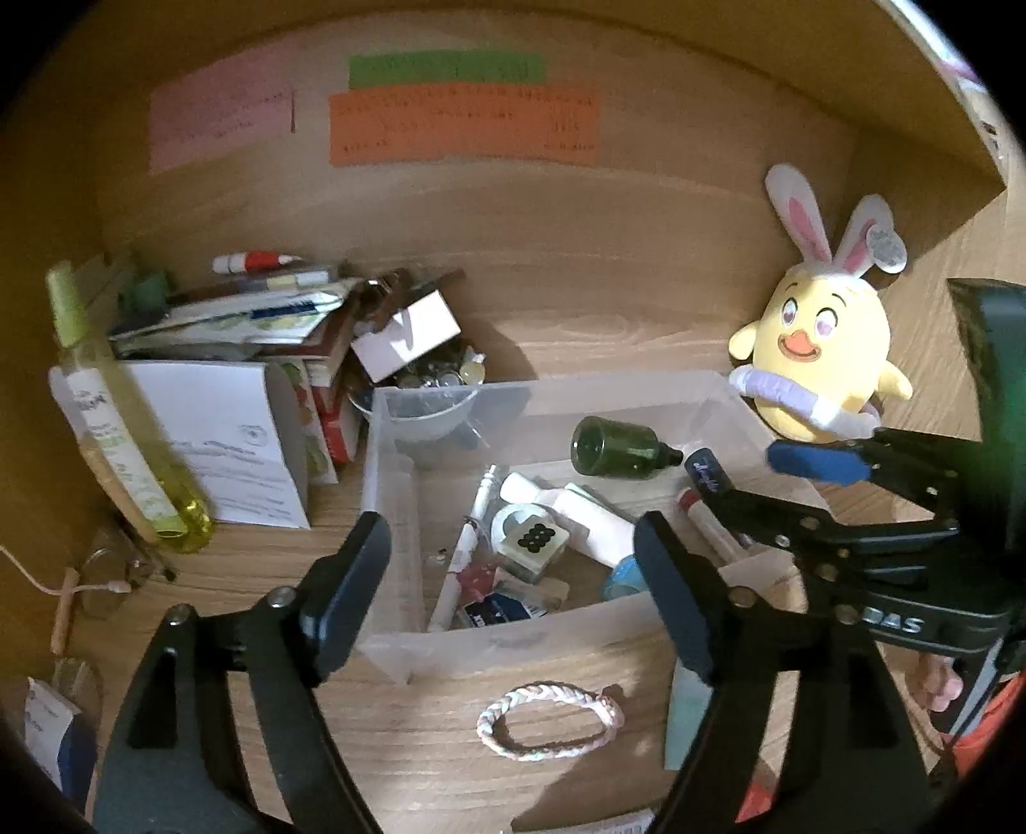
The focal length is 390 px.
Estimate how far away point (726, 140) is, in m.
0.254
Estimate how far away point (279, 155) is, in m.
0.215
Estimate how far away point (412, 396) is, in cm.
24.6
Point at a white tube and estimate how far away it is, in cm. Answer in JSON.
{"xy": [576, 507], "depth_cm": 24.2}
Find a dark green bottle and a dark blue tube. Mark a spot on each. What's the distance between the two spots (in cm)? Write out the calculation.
Dark green bottle: pixel (616, 446), depth: about 25.8 cm
Dark blue tube: pixel (706, 471), depth: about 26.8 cm
Offset in the image plane: about 7.8 cm
Depth offset = 26.8 - 25.8 = 1.0 cm
Straight-line distance = sqrt(offset in the image plane^2 + depth offset^2) = sqrt(7.8^2 + 1.0^2) = 7.9 cm
